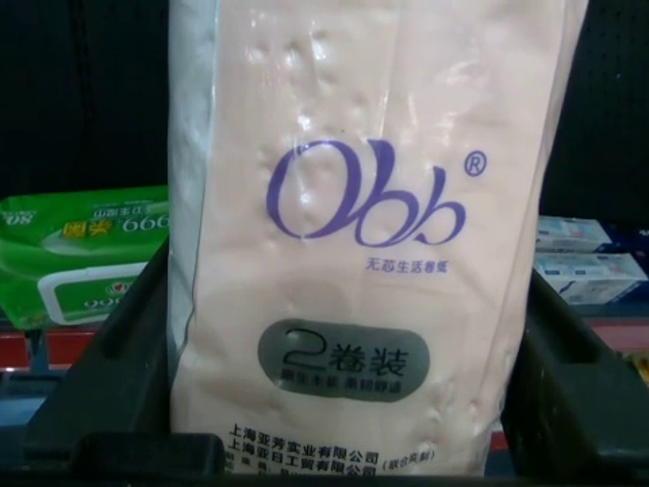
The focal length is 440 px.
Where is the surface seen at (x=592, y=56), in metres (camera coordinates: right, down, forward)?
(0.358, -0.251, 0.614)

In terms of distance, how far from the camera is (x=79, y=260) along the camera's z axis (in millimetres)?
295

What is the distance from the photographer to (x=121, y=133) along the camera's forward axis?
1.726 feet

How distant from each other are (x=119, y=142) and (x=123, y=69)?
0.087m

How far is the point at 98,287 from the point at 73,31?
304 millimetres

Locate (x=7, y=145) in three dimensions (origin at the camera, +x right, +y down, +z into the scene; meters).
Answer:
(-0.362, -0.112, 0.481)

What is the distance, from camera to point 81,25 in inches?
17.53

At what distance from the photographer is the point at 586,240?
0.534 metres

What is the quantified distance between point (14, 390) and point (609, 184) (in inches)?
40.22

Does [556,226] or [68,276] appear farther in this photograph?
[556,226]

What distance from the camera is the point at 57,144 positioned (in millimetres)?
502

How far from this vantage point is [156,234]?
1.045ft

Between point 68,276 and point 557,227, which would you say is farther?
point 557,227

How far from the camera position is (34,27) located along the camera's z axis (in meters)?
0.438

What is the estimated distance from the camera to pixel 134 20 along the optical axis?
1.492 feet

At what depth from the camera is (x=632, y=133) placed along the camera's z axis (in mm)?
728

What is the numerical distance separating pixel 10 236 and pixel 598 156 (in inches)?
32.00

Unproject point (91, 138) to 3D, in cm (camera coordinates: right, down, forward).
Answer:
(-28.1, -12.6, 51.6)

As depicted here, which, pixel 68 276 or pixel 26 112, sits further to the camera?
pixel 26 112

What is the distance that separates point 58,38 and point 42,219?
0.849 feet

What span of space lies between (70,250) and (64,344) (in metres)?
0.112
